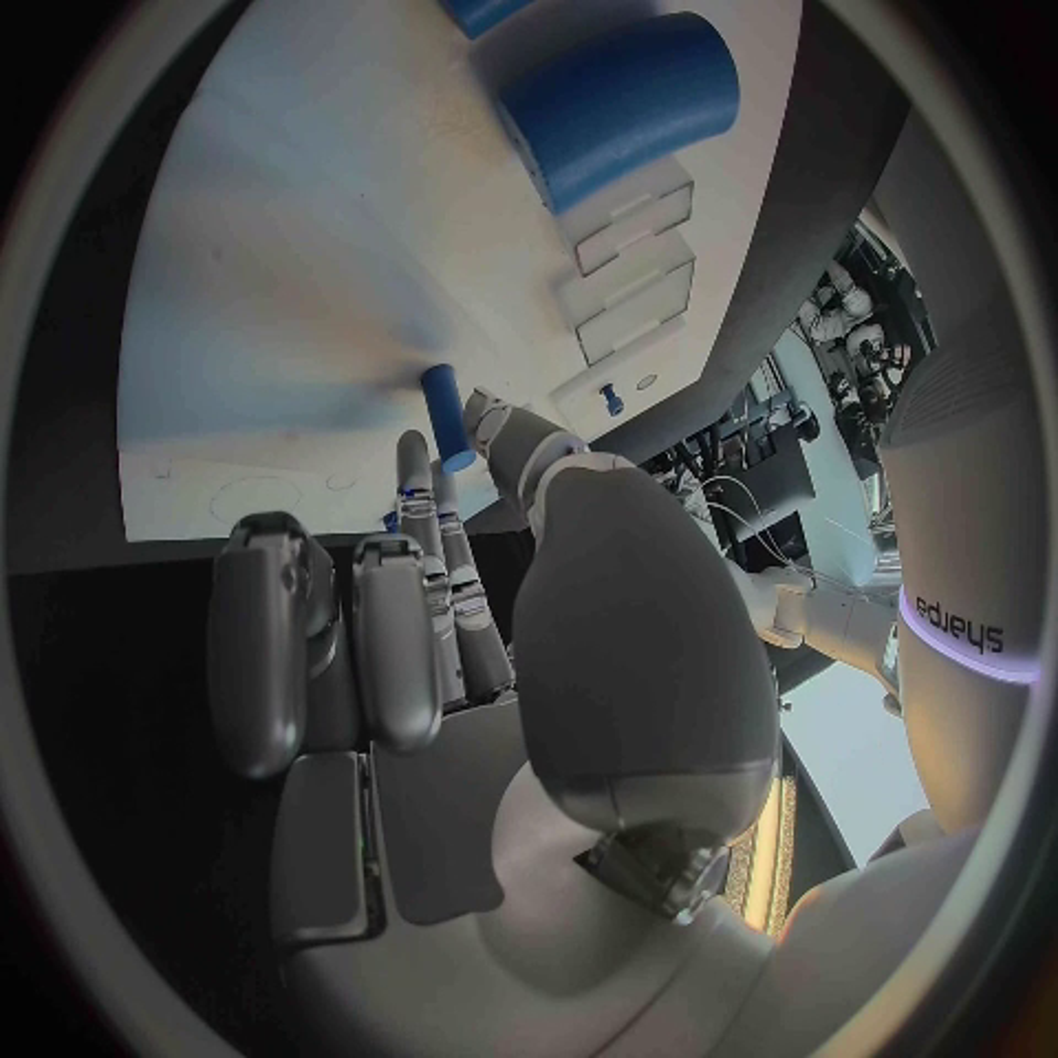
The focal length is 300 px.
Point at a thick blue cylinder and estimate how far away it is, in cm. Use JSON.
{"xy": [439, 384], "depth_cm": 12.5}
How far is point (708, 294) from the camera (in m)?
0.16
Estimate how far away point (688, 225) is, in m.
0.10
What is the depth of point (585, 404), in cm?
23.8
